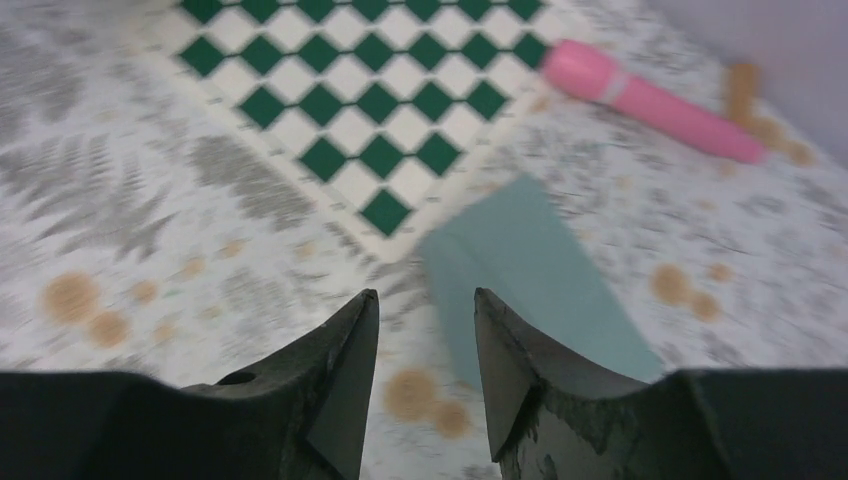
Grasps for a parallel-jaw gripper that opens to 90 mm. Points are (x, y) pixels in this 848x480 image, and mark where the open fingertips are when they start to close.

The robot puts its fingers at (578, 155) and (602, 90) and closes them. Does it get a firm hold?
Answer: No

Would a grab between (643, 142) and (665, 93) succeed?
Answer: Yes

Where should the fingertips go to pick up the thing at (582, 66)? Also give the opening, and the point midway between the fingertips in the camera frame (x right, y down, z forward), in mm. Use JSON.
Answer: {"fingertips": [[605, 133], [645, 76]], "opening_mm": 79, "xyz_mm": [195, -138, 423]}

